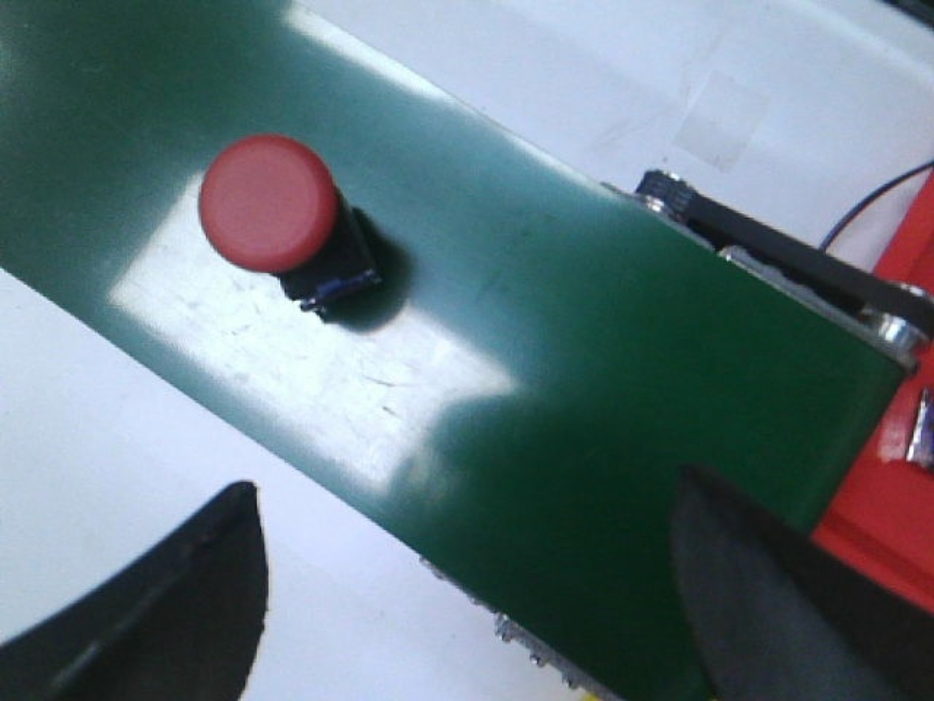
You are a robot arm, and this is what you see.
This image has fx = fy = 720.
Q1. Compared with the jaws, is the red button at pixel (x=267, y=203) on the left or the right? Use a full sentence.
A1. The red button at pixel (x=267, y=203) lies to the gripper's left.

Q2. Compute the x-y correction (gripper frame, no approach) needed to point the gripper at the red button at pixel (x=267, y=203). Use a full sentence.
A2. The in-plane displacement from the gripper axis to the red button at pixel (x=267, y=203) amounts to 5.1 cm left and 3.9 cm up.

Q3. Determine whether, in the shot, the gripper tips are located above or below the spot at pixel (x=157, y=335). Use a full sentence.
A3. The gripper tips appear below the spot at pixel (x=157, y=335) in the shot.

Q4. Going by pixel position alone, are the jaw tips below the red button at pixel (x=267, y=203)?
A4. Yes.

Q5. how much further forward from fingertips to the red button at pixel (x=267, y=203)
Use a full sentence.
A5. The axial distance from the jaws to the red button at pixel (x=267, y=203) is 7.7 cm.

